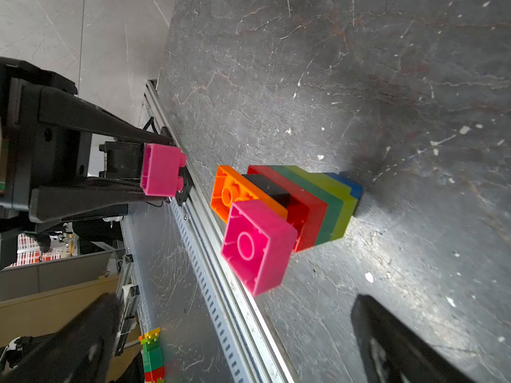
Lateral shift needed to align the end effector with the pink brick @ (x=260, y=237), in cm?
Right: 1 cm.
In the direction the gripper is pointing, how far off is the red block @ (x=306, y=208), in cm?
Around 7 cm.
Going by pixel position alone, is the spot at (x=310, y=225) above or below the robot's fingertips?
Above.
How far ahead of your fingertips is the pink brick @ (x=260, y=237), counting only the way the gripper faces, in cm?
Around 3 cm.
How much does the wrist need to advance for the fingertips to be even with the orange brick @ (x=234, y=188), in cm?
Around 8 cm.
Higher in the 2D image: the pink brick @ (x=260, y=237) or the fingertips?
The pink brick @ (x=260, y=237).
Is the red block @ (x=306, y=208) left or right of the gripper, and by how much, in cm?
Right: 4 cm.
